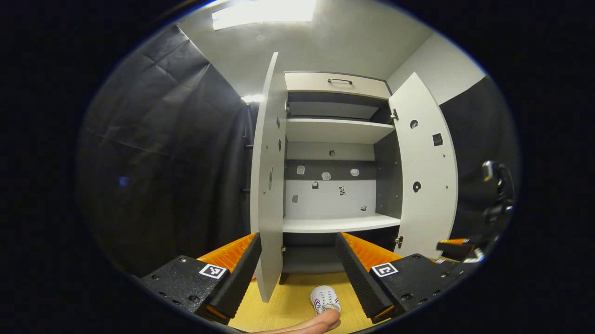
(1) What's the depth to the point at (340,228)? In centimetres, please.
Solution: Approximately 44.7 centimetres
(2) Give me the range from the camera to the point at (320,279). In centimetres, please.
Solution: Approximately 46.0 centimetres
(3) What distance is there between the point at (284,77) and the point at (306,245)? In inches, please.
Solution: Approximately 33.9 inches
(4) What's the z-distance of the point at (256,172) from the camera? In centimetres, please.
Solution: Approximately 23.1 centimetres
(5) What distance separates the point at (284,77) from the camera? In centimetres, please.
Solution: Approximately 44.4 centimetres
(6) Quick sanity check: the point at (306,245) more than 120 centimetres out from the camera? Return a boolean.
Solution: False
